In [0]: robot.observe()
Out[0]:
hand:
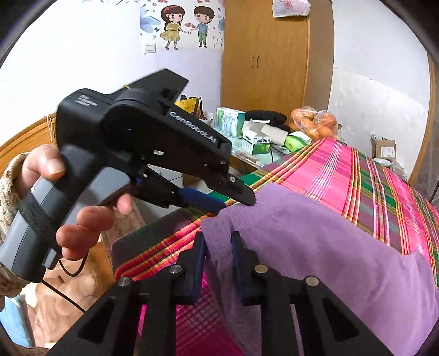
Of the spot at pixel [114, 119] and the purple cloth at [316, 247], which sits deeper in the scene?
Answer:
the purple cloth at [316, 247]
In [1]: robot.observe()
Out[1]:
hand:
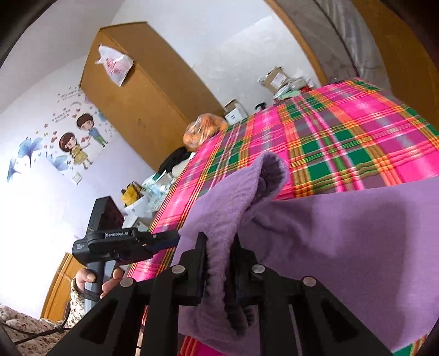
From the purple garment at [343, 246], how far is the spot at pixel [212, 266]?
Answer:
approximately 13.3 centimeters
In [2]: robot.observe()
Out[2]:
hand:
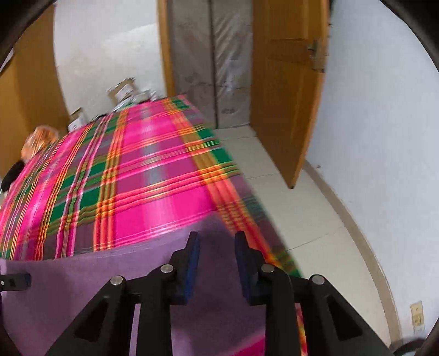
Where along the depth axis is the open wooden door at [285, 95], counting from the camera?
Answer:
approximately 92.0 centimeters
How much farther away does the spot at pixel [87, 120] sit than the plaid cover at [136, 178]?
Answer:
approximately 83.1 centimeters
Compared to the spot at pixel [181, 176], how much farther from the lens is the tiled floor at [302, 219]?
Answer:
approximately 75.1 centimeters
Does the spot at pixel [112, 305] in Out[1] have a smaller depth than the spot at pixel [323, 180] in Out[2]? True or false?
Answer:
true
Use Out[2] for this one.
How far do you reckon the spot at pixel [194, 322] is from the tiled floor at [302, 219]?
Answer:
approximately 103.1 centimeters
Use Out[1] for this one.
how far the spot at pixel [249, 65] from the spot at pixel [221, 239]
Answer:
approximately 151.6 centimeters
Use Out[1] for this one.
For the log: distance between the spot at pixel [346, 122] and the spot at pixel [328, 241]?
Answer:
approximately 27.3 centimeters
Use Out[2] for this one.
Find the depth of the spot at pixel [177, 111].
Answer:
approximately 39.2 centimeters
